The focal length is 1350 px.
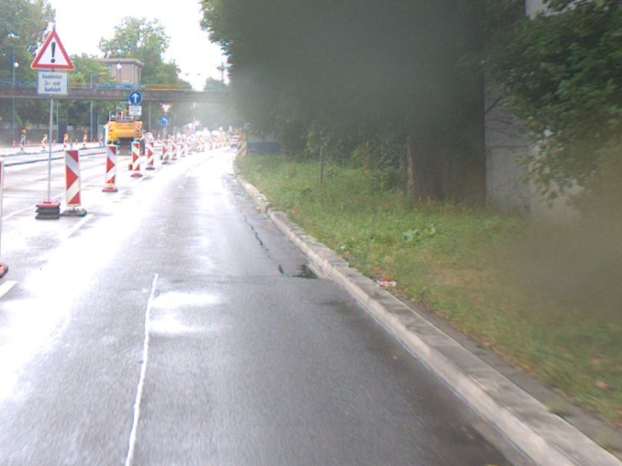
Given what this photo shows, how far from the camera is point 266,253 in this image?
728 inches

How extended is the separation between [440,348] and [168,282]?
590 centimetres

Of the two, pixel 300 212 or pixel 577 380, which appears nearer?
pixel 577 380

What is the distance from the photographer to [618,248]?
13.0 meters

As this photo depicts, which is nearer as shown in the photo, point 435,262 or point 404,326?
point 404,326

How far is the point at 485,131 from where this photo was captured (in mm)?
24986

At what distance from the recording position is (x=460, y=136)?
24.5m

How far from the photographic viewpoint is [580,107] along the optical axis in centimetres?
1158

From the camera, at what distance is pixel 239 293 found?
44.2 feet

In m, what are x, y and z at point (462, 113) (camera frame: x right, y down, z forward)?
(2.79, -2.11, 25.19)

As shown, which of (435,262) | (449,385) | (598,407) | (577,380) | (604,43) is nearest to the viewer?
(598,407)

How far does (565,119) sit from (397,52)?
38.8 ft

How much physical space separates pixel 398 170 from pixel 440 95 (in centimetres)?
500

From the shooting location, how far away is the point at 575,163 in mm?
12108

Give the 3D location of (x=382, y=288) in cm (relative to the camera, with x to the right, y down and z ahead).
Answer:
(65, 48, 1259)

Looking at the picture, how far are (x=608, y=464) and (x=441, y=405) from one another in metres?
2.17

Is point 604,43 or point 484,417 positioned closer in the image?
point 484,417

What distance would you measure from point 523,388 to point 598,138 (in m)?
4.37

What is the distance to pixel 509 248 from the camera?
587 inches

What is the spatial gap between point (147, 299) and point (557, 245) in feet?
15.3

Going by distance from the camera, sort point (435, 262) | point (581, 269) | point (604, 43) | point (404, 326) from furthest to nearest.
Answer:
point (435, 262) > point (581, 269) > point (604, 43) > point (404, 326)

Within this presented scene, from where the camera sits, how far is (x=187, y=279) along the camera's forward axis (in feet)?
48.5

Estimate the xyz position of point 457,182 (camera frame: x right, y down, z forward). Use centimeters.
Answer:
(271, -90, 2543)
